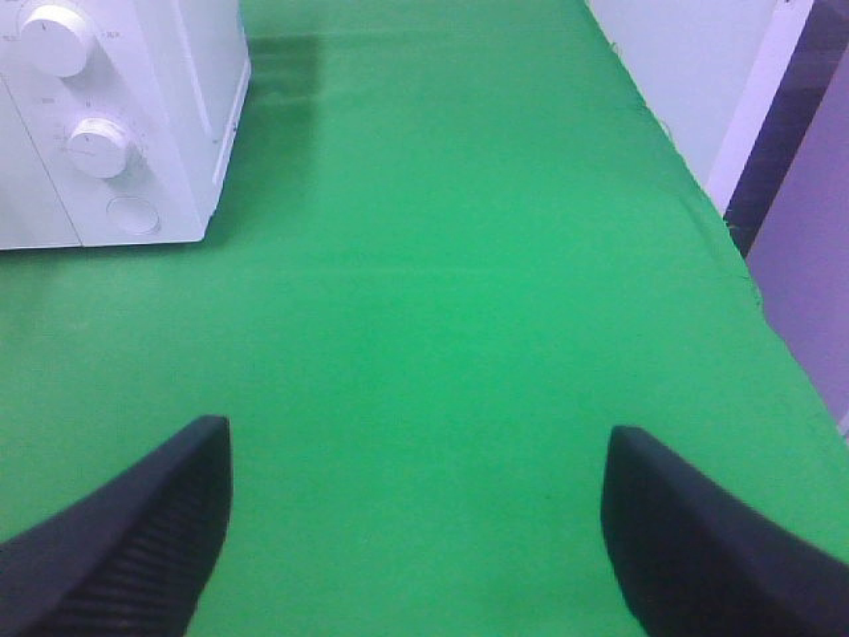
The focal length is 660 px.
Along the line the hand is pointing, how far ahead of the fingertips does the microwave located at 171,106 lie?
37.5 centimetres in the pointing direction.
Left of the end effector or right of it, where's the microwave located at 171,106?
left
